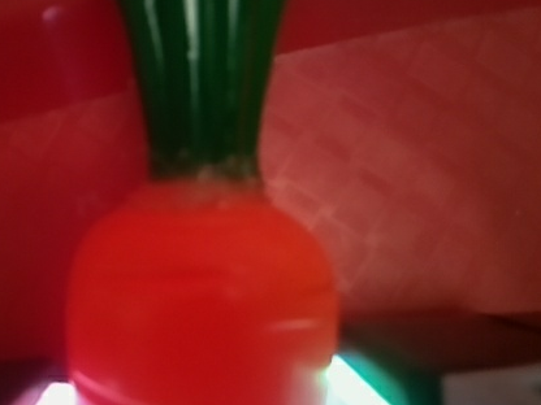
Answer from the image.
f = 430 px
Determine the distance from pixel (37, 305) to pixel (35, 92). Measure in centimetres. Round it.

Estimated: 3 centimetres.

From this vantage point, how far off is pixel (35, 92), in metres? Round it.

It's about 0.06 metres away.

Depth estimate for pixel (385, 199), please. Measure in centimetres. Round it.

About 7 centimetres from the camera.

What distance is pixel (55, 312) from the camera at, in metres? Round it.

0.06 metres, roughly.

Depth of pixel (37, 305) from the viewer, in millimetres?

Close to 61 millimetres.

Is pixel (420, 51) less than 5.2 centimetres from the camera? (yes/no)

No.

